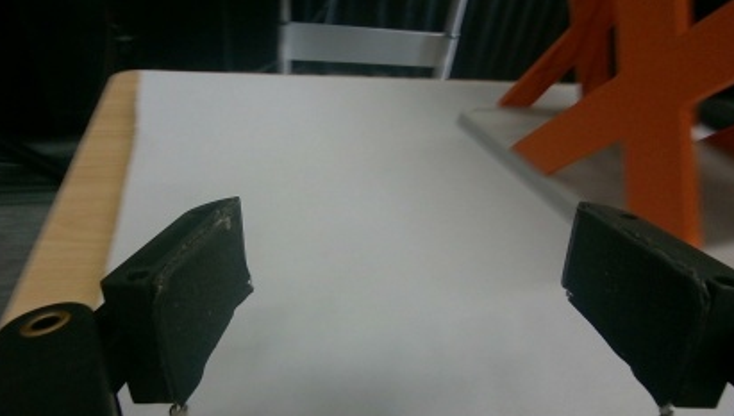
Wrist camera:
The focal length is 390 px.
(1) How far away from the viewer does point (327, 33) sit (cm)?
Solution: Roughly 154.4 cm.
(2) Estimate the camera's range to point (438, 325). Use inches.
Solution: Maybe 6.5 in.
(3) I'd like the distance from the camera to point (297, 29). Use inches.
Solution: 59.2 in, roughly.
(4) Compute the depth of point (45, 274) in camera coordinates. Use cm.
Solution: Depth: 18.3 cm.
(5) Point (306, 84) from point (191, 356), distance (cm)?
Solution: 33.9 cm
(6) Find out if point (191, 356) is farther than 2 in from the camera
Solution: Yes
